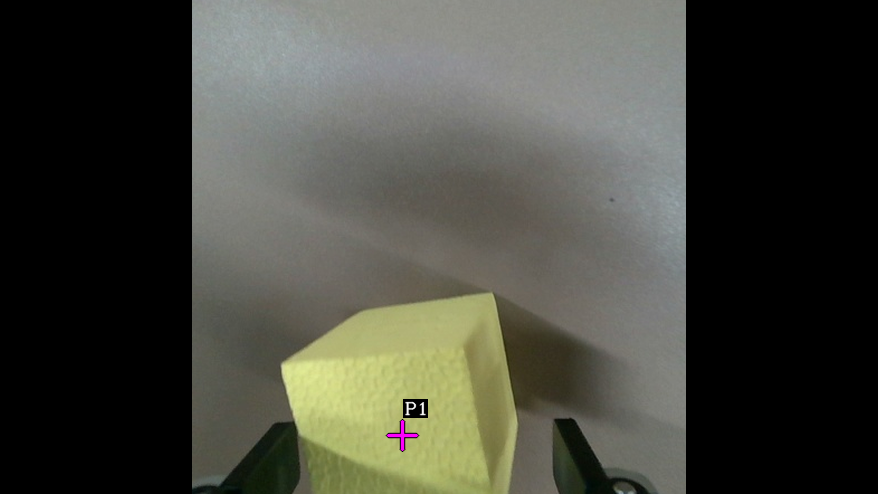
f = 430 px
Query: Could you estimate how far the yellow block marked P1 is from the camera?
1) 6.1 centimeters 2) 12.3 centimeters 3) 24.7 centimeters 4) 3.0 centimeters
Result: 2) 12.3 centimeters
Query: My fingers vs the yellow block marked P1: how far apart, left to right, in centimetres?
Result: 0.5 centimeters to the left
